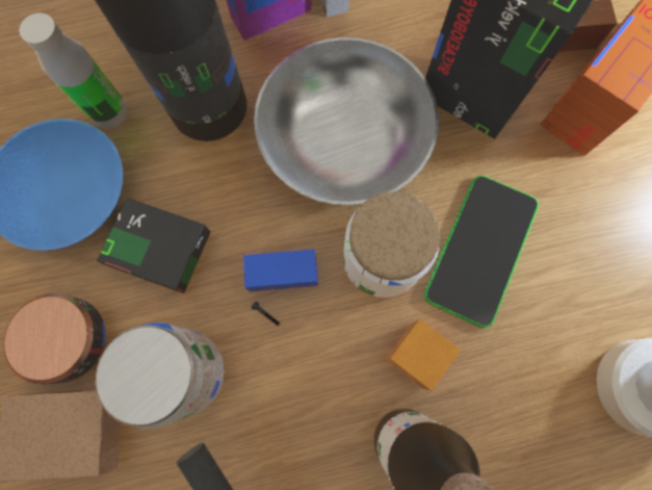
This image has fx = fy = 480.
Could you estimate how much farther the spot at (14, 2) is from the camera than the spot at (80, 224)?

About 76 millimeters.

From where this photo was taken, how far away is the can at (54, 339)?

About 450 millimeters.

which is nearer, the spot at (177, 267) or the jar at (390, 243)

The jar at (390, 243).

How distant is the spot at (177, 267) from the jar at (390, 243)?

About 214 millimeters.

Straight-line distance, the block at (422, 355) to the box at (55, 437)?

About 336 millimeters.

